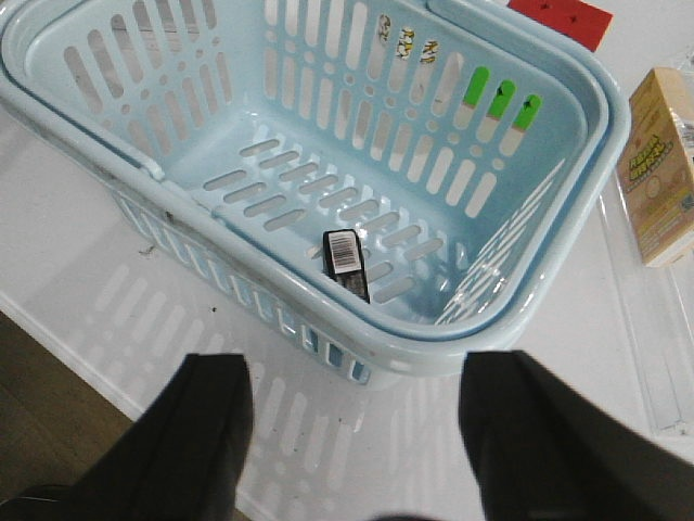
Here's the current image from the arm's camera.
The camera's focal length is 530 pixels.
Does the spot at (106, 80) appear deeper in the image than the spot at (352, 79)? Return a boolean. false
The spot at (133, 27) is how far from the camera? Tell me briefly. About 13.9 inches.
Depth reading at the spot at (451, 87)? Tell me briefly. Around 14.6 inches.
